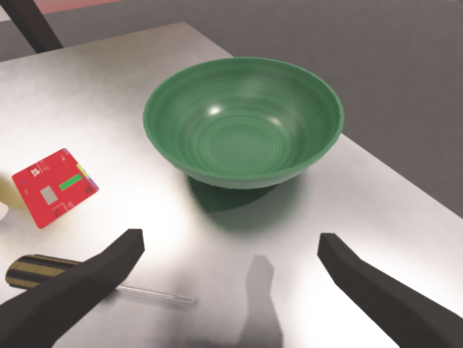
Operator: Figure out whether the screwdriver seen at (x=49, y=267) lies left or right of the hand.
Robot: Left, no doubt.
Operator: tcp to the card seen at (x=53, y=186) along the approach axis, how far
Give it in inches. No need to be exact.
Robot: Roughly 3 in ahead of the tips.
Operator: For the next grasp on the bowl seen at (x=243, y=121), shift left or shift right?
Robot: The answer is right.
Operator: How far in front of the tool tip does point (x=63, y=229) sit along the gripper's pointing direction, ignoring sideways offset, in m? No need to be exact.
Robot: Roughly 0.05 m.
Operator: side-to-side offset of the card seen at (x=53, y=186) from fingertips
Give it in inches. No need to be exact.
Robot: Looks like 7 in to the left.
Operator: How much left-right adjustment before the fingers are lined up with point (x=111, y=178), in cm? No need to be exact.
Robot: Just about 12 cm to the left.
